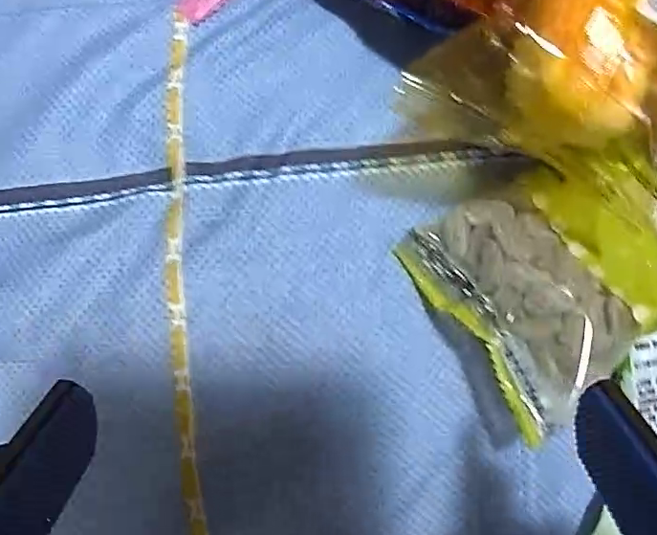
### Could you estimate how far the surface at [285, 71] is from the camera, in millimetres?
It's about 196mm away.

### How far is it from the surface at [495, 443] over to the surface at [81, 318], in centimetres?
14cm

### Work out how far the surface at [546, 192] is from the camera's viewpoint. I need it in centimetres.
I'd estimate 18cm.

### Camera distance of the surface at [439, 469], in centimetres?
That's 18cm.

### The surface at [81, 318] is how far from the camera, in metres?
Maybe 0.17m.

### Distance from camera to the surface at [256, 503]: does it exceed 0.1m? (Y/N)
Y.

